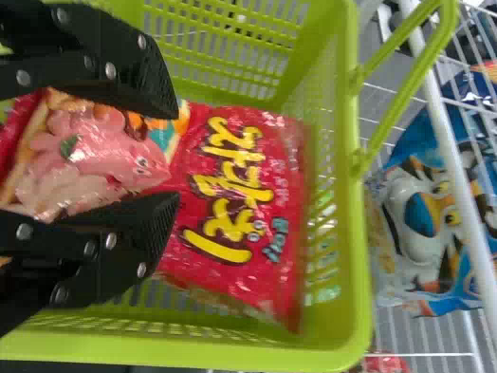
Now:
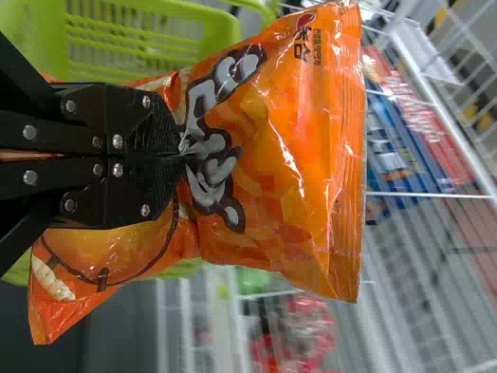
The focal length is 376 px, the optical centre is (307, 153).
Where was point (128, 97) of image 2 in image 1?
on the gripper
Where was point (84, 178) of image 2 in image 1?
on the gripper
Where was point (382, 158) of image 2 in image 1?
out of view
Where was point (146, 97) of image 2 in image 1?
on the gripper
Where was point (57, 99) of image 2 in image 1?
on the gripper
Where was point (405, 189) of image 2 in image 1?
out of view
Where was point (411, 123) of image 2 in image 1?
out of view
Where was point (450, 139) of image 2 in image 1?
out of view
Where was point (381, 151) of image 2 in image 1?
out of view
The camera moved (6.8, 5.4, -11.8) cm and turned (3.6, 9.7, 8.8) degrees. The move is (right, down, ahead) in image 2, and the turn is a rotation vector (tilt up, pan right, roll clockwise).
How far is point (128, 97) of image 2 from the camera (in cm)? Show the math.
In image 1: it moves with the camera, so can't triangulate
Estimated depth ≈ 13.4 cm
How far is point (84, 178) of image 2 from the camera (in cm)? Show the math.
In image 1: it moves with the camera, so can't triangulate
Estimated depth ≈ 11.5 cm
